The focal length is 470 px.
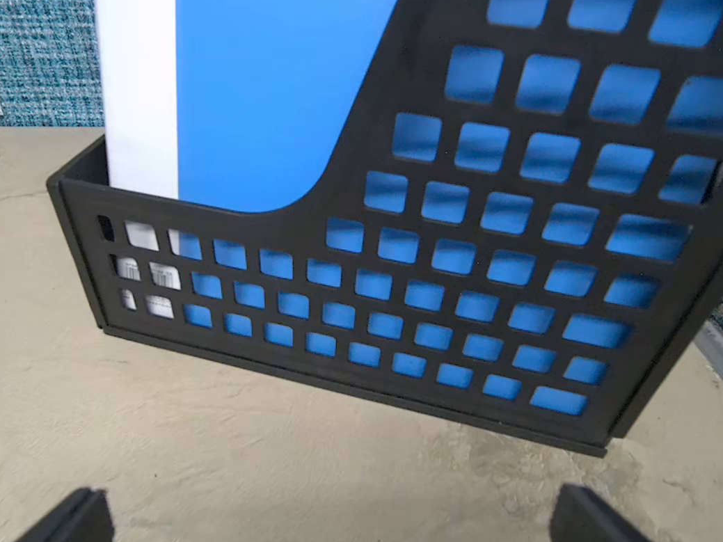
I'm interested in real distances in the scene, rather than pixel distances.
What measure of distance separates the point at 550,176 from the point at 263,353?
0.151 m

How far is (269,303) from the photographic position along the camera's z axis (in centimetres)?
21.2

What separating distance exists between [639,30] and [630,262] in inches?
2.81

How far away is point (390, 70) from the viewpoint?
5.50 inches

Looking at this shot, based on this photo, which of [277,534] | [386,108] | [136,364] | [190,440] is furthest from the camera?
[136,364]

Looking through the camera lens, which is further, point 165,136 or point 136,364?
point 136,364

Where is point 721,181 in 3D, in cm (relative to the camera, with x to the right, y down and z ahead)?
(10.5, -2.5, 14.4)

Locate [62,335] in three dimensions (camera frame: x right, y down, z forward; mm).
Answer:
(-162, 32, 244)

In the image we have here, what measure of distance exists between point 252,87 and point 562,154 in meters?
0.116

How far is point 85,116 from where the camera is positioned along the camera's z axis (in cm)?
44.2

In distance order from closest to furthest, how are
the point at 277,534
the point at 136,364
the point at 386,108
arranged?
the point at 386,108 → the point at 277,534 → the point at 136,364

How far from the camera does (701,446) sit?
23.8cm

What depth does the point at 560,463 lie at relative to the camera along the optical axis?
0.734ft

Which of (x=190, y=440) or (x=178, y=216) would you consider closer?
(x=178, y=216)

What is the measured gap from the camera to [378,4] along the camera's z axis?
16.2 centimetres

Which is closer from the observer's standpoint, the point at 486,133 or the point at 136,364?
the point at 486,133

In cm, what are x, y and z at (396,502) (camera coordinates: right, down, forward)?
(1.4, 9.0, 20.3)

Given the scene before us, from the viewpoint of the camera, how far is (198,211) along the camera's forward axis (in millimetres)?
188

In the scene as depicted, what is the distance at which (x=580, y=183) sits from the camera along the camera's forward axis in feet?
0.496

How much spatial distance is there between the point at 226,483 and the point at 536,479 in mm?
135

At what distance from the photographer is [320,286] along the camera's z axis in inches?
7.82

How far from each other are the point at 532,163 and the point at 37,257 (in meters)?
0.292

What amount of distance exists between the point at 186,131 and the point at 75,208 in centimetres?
6.0
